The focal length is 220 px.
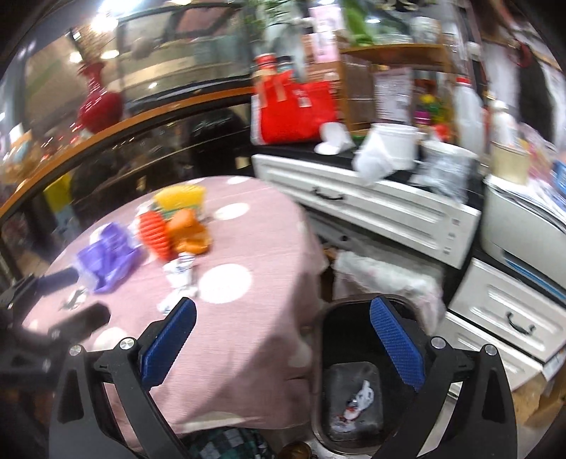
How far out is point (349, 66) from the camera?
0.62m

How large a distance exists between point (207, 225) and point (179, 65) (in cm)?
94.9

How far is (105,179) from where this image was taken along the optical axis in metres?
0.99

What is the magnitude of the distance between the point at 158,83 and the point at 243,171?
3.024ft

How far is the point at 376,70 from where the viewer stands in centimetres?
53.5

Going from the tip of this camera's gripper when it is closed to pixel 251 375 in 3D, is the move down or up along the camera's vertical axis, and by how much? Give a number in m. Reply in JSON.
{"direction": "down", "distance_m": 0.093}

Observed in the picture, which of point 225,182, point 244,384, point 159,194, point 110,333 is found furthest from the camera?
point 225,182

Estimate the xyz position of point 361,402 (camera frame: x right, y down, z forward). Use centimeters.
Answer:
(19.3, 41.2, 39.9)

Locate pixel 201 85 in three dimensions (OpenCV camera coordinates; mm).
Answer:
(-321, -597, 650)

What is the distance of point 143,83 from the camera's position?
56.1 centimetres

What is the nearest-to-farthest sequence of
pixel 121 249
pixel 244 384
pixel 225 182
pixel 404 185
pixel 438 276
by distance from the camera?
pixel 244 384 < pixel 121 249 < pixel 404 185 < pixel 438 276 < pixel 225 182

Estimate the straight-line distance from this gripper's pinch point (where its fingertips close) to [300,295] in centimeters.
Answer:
12.8

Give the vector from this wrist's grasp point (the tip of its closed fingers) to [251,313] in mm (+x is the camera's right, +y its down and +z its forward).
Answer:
(-35, 43, 88)

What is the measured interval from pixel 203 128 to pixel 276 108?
0.77m

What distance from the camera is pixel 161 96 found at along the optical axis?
1.859 ft

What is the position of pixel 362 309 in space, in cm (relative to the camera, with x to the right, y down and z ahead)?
(16.1, 15.0, 41.0)

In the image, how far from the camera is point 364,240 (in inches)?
27.92

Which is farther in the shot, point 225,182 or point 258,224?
point 225,182

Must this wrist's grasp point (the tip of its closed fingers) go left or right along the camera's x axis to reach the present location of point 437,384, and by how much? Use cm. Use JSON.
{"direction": "right", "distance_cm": 4.7}

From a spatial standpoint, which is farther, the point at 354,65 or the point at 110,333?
the point at 354,65

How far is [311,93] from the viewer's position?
0.60m

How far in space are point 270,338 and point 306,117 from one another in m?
0.64

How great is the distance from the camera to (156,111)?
0.53 metres

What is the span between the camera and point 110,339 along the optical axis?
0.19 m

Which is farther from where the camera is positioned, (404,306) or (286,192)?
(286,192)

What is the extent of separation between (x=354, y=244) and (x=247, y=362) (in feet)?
2.01

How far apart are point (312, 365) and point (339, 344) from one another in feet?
0.69
